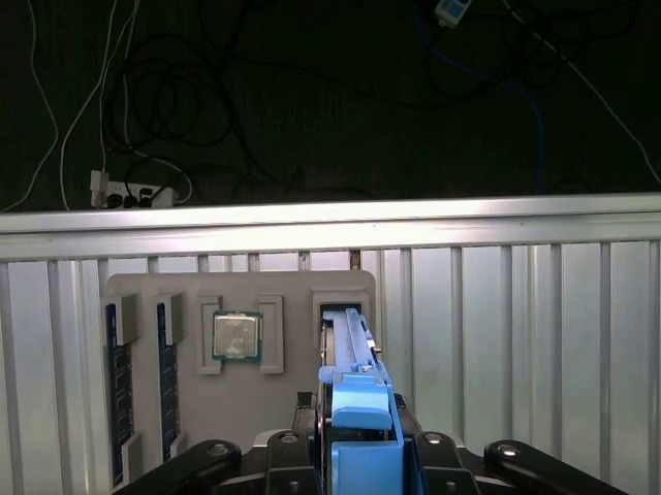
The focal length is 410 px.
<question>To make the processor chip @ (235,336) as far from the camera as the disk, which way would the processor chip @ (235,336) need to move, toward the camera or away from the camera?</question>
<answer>toward the camera</answer>
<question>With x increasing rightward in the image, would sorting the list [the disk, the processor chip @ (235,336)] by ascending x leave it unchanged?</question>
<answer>no</answer>
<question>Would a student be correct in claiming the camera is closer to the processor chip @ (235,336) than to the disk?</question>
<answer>no</answer>
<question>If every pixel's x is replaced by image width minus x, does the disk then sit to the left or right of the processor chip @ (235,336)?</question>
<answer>left</answer>
